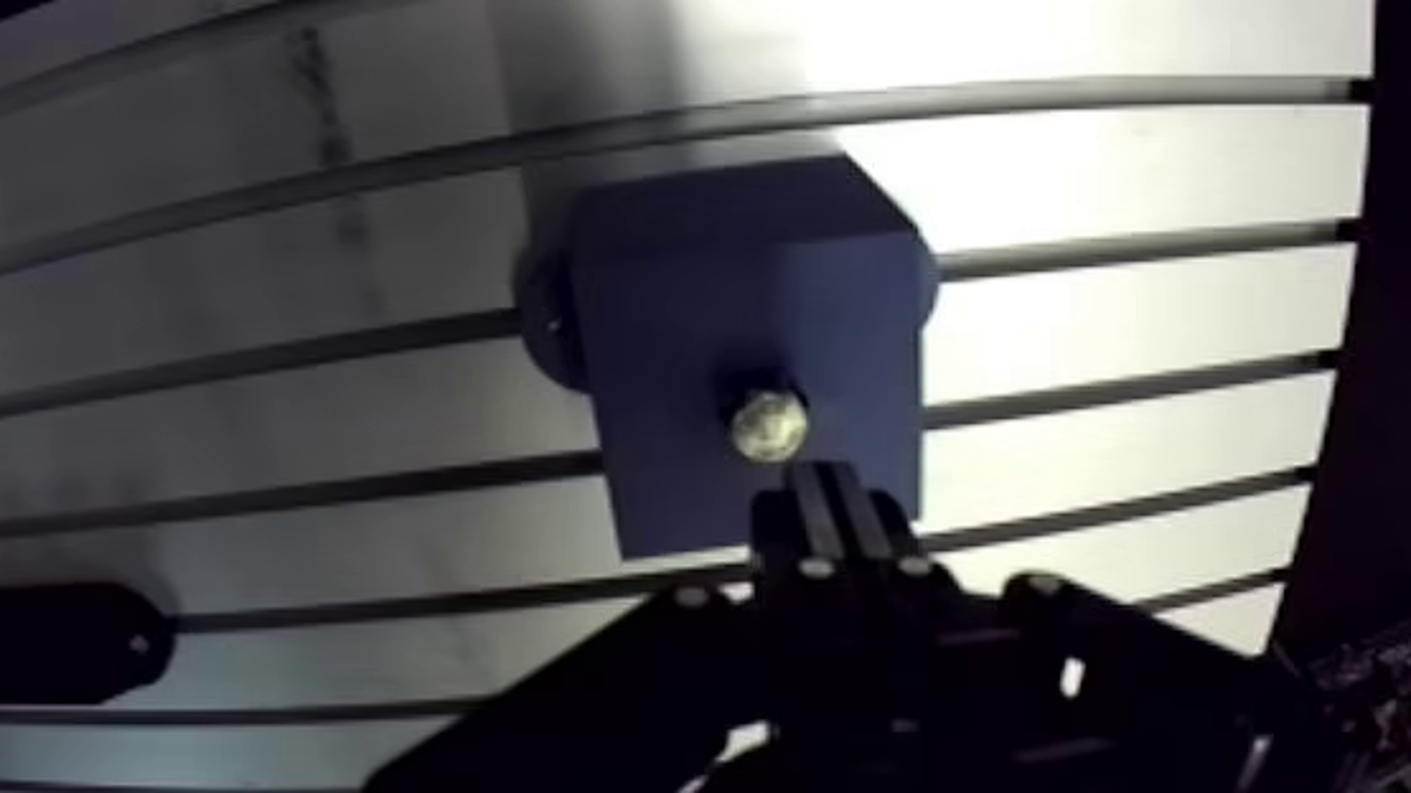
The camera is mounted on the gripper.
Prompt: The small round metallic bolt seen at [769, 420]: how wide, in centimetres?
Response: Something like 1.7 cm.

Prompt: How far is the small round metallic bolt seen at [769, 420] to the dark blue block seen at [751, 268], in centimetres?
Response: About 3.3 cm apart.

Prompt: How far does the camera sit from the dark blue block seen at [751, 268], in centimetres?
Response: Approximately 20.2 cm.

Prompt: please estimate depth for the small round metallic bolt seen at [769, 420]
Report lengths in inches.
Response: That's 8.2 in.

